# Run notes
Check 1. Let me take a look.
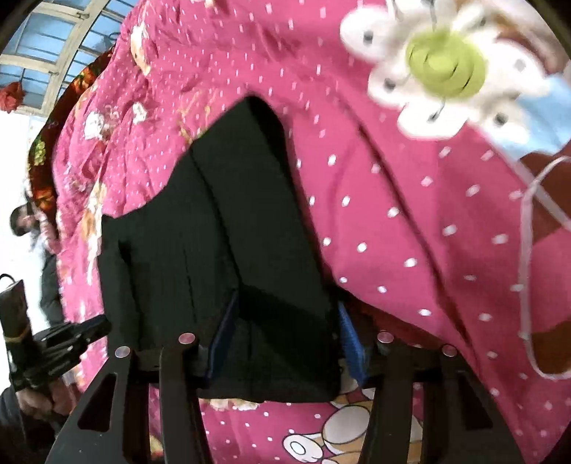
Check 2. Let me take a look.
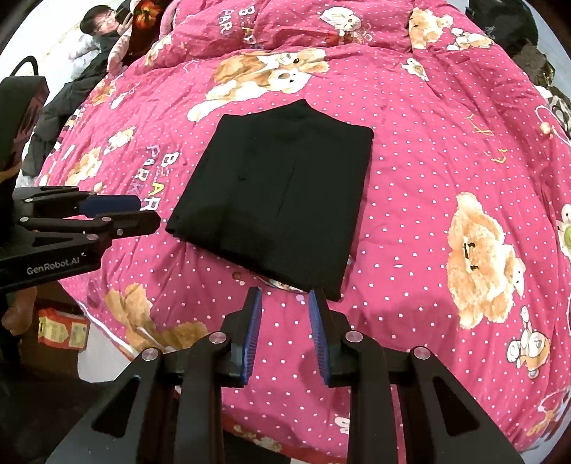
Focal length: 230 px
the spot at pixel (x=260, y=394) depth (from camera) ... 18.0 cm
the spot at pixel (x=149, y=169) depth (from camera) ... 32.6 cm
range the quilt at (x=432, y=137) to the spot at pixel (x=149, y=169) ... 44.1 cm
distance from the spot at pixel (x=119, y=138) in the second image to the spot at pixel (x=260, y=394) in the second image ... 57.2 cm
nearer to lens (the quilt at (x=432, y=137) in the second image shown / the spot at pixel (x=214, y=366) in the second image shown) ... The spot at pixel (x=214, y=366) in the second image shown
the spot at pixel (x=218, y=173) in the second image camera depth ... 26.2 cm
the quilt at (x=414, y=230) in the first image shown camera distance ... 7.4 cm
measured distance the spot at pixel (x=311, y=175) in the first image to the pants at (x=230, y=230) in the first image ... 5.6 cm
